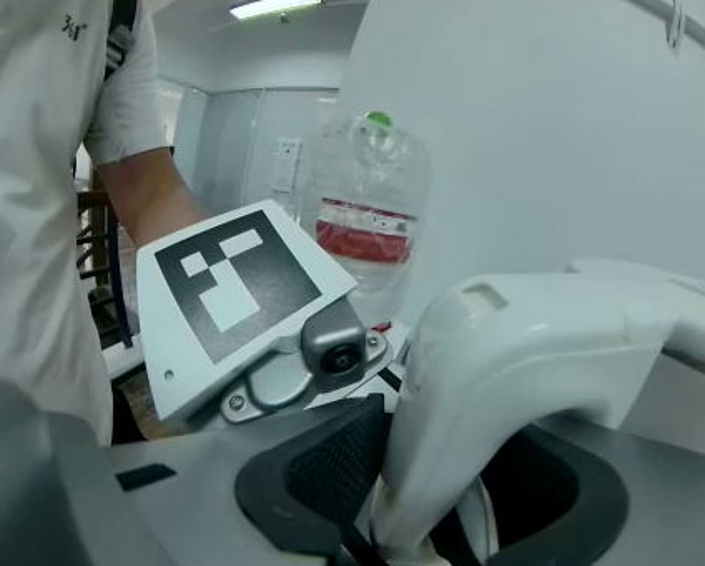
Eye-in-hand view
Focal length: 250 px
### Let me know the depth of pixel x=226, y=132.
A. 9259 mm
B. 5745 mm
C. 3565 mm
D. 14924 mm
C.

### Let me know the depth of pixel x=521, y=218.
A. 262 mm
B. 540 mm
B.

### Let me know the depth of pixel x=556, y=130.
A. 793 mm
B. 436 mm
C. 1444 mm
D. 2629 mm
B.

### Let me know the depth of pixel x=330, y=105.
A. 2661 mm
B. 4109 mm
A.

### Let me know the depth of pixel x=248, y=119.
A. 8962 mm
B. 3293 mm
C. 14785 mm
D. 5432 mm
B.

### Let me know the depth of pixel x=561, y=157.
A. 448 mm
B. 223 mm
A.

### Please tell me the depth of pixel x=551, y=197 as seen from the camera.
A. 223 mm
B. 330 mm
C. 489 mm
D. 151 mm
C.

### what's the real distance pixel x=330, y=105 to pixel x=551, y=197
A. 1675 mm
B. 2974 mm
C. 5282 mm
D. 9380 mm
B.

